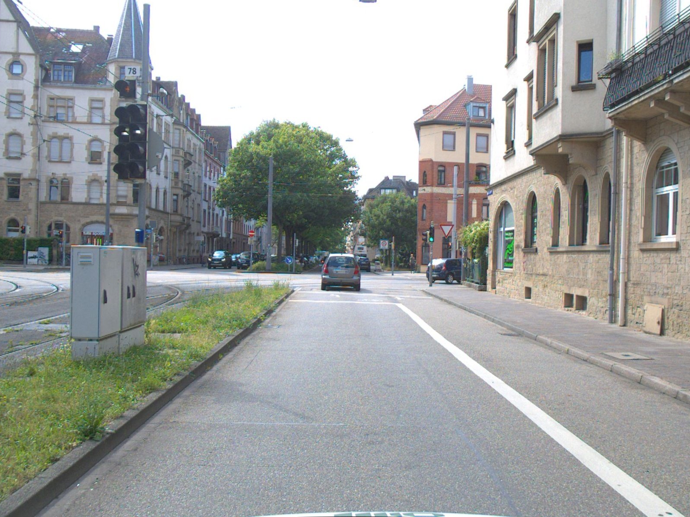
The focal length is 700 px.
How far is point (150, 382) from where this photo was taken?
7381 millimetres

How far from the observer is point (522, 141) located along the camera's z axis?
25.8 m

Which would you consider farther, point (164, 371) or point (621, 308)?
point (621, 308)

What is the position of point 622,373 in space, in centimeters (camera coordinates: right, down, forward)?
(405, 160, 1011)

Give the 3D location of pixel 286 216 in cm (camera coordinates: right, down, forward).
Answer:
(-555, -383, 6679)

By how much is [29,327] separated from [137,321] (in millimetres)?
4200

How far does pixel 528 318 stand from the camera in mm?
17781

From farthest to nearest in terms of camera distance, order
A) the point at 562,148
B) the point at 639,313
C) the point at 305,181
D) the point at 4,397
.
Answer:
the point at 305,181, the point at 562,148, the point at 639,313, the point at 4,397

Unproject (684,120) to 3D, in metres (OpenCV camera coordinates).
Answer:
(6.53, -2.53, 13.31)

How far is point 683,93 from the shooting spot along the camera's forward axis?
41.5 feet

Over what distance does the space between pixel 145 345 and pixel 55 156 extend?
196ft

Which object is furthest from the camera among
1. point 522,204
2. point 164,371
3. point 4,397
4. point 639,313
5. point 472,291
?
point 472,291

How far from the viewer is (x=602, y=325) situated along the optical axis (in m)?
16.1

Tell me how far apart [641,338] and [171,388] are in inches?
389

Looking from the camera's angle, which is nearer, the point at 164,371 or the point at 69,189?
the point at 164,371

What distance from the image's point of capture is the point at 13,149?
6300 centimetres

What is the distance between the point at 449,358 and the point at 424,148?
60.6 m

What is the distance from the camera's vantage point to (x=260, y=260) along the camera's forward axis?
68899 millimetres

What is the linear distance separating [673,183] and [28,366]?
1299cm

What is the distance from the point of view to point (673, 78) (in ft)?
40.7

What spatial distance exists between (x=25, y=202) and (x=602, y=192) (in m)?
57.4

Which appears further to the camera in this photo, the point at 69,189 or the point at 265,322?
the point at 69,189

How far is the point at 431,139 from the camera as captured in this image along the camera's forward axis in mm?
69385
